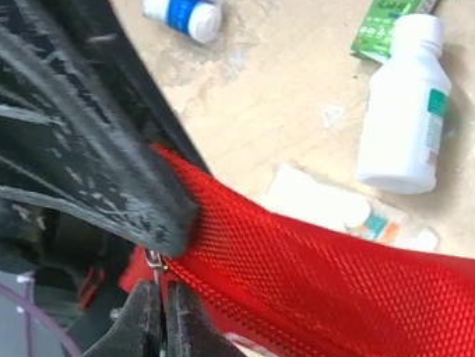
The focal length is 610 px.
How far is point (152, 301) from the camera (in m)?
0.124
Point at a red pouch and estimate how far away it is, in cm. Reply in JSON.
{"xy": [397, 322], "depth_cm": 12.8}
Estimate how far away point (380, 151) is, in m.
0.344
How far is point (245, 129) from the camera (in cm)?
47.3
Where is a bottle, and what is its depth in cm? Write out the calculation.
Location: (410, 83)
Endpoints: (392, 192), (422, 14)
Span in pixels = √((422 − 392)² + (192 − 14)²) = 181 px
Actual span ≈ 10.5 cm
Distance from the camera = focal length × actual span ÷ span in pixels = 610 × 10.5 ÷ 181 = 35.4 cm
